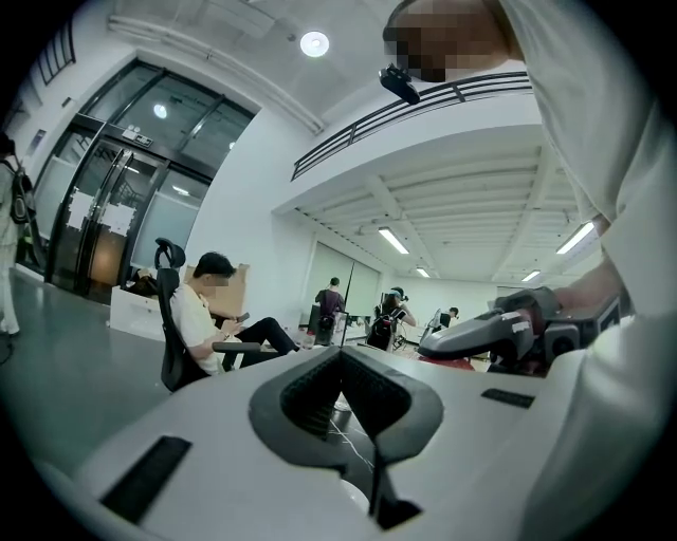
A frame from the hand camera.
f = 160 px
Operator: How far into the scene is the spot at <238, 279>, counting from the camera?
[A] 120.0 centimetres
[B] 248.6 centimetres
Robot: [B] 248.6 centimetres
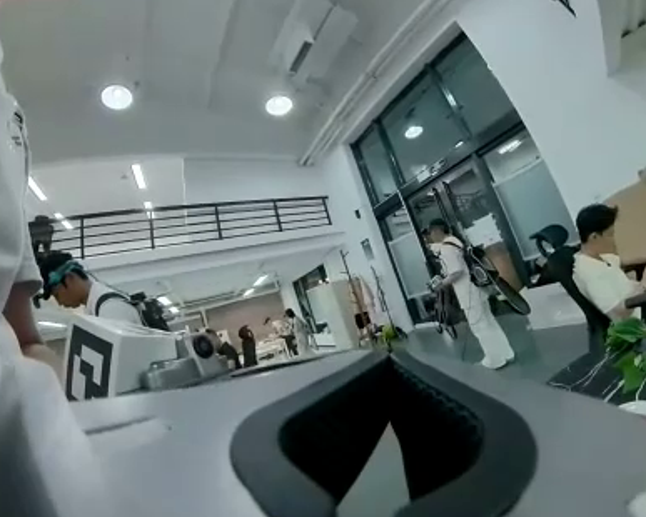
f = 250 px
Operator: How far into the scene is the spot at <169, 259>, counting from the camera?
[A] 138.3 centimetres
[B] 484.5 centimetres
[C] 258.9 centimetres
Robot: [B] 484.5 centimetres
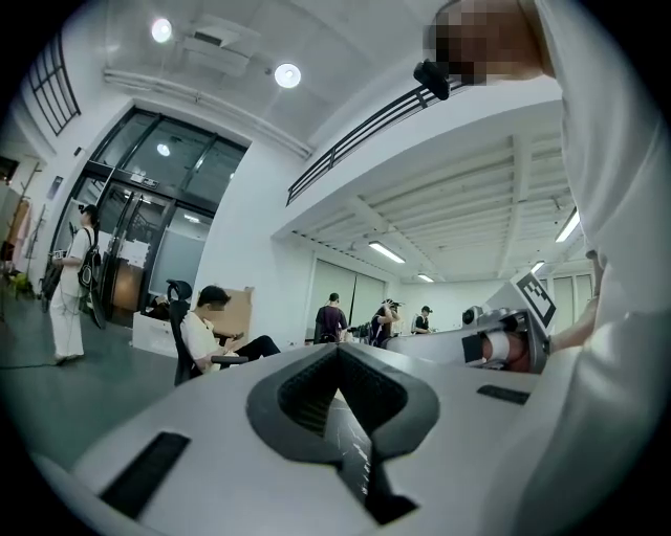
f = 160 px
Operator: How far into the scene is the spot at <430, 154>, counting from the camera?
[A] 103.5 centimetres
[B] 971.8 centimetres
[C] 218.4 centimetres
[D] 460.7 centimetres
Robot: [A] 103.5 centimetres
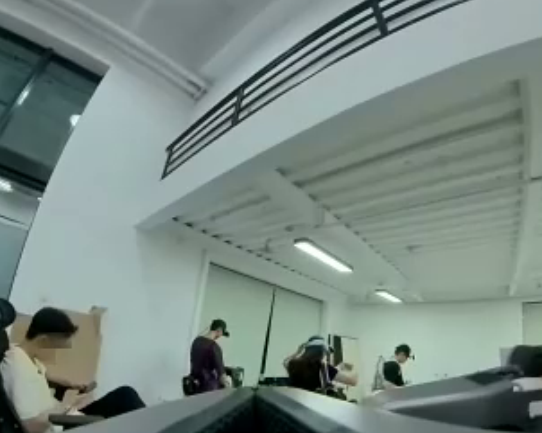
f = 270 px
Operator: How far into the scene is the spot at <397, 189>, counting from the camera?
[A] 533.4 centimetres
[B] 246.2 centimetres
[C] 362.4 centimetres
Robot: [B] 246.2 centimetres
